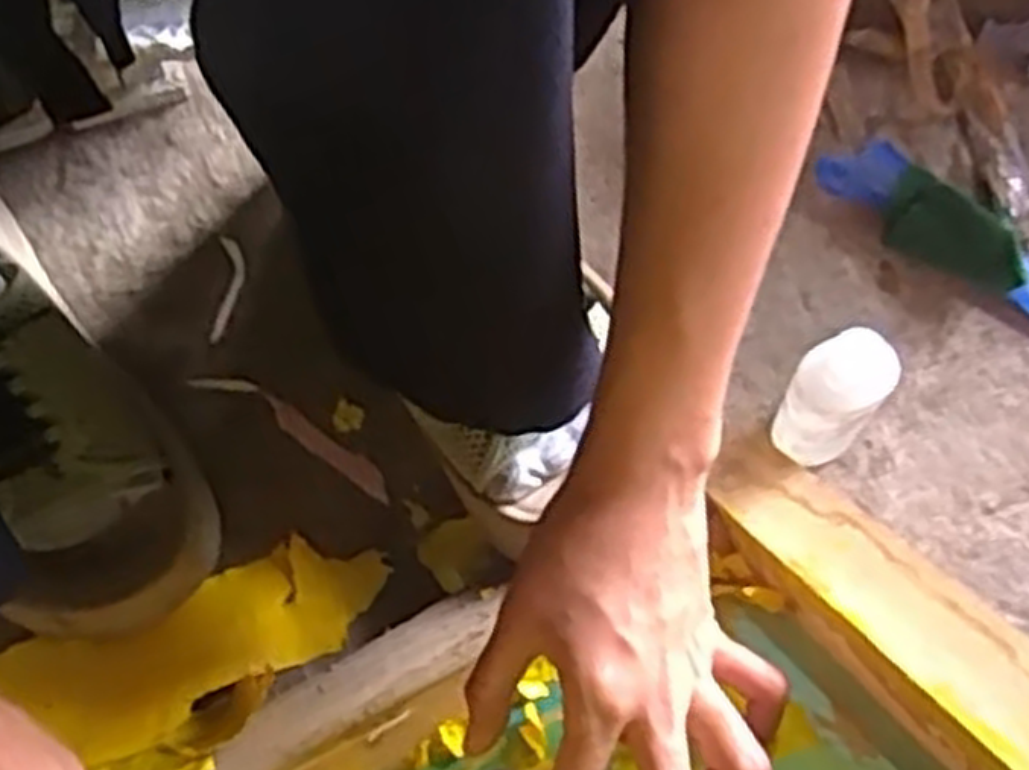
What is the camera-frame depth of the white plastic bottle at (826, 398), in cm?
47.9
